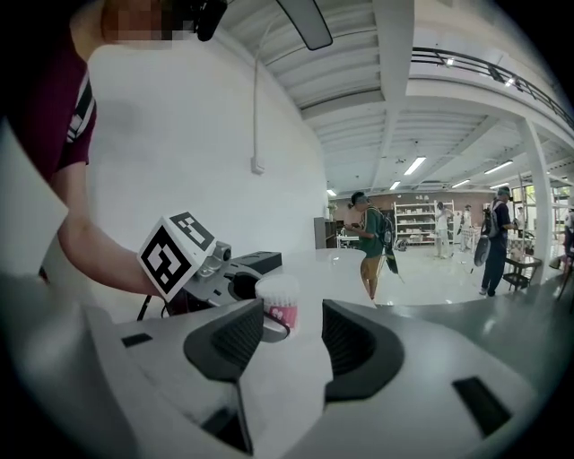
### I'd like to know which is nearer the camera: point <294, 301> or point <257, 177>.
point <294, 301>

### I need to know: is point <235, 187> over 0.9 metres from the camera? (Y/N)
N

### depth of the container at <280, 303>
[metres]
about 0.144 metres

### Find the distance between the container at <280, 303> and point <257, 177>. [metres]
about 0.779 metres

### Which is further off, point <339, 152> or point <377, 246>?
point <339, 152>

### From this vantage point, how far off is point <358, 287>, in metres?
about 0.405 metres

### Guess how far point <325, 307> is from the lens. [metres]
about 0.098 metres

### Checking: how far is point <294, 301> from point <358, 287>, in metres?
about 0.352 metres

